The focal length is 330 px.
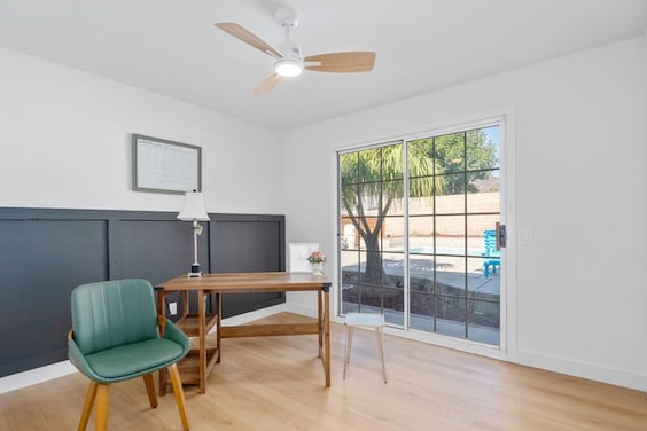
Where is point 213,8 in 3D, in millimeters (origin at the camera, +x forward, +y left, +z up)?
(2056, 677, 1273)

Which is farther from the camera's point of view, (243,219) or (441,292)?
(243,219)

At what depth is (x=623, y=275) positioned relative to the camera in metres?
2.44

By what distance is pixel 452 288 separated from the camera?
329 cm

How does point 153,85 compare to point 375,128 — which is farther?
point 375,128

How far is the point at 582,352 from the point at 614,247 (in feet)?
2.81

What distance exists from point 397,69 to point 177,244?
2.73 metres

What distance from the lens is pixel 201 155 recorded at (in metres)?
3.69

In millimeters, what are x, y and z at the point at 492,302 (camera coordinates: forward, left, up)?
(3062, -1580, -814)

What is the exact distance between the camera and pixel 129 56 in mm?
2604

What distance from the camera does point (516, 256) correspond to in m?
2.87

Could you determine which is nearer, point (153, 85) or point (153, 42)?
point (153, 42)

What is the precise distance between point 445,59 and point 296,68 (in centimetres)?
137

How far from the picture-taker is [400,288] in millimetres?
3622

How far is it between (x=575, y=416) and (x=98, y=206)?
390 cm

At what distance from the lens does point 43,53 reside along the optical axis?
2.53m

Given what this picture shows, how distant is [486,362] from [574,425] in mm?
926

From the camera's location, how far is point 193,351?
9.05ft

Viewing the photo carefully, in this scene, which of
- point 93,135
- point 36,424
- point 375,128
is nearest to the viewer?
point 36,424

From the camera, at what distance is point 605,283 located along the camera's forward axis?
8.20 feet

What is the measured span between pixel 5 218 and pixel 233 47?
2.10 meters

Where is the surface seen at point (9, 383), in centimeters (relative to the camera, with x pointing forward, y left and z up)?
(234, 233, -125)

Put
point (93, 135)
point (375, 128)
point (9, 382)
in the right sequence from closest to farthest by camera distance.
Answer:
point (9, 382)
point (93, 135)
point (375, 128)
